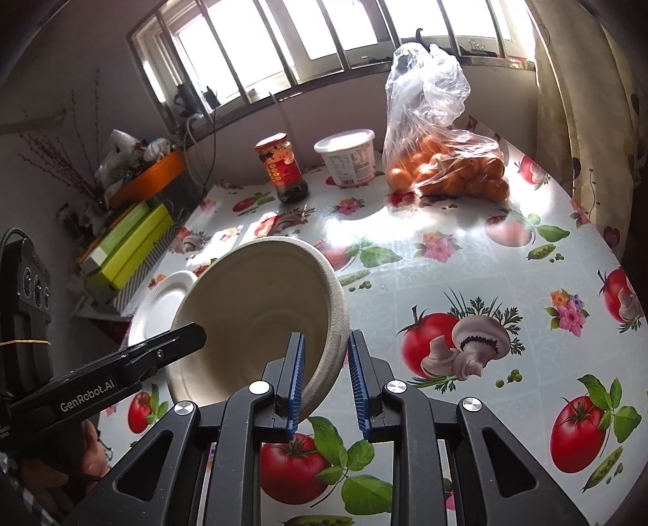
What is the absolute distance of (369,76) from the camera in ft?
1.467

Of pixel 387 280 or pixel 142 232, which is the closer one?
pixel 387 280

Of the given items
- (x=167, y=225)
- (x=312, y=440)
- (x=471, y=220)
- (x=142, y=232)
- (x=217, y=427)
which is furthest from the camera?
(x=167, y=225)

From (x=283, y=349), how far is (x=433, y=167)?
0.328 metres

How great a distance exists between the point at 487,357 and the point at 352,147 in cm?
37.3

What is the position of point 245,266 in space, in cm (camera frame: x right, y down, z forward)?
(-5.8, -0.6, 17.7)

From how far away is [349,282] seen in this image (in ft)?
0.939

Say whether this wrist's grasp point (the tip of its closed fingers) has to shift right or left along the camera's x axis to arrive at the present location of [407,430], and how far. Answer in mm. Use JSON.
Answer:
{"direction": "right", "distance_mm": 22}

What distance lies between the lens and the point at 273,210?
1.621ft

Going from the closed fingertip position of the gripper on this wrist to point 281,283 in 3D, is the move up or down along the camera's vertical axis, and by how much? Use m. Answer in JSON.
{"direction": "up", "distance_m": 0.031}

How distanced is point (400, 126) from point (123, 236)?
687 mm

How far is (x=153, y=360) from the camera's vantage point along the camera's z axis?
0.111m

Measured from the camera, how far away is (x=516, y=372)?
0.488 ft

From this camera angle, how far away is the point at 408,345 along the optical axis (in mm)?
208

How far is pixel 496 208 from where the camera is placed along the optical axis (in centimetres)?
28.8

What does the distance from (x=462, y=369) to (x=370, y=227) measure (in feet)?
0.759

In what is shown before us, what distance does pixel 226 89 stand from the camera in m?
0.533

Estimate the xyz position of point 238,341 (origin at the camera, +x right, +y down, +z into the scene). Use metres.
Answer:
(-0.067, 0.052, 0.183)

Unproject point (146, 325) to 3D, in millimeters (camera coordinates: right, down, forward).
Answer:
(-309, 87, 348)

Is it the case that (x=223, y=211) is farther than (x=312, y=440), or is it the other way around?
(x=223, y=211)

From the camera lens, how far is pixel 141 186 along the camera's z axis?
1.763 ft

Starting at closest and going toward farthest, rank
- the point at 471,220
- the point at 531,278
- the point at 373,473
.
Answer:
the point at 373,473, the point at 531,278, the point at 471,220

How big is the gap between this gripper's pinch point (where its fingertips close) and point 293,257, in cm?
6.1

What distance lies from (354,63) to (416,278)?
557 mm

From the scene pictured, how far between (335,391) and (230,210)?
1.740 feet

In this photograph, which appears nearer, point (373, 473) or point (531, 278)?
point (373, 473)

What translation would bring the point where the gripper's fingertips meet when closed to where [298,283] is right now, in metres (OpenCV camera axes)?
(-0.018, -0.031, 0.038)
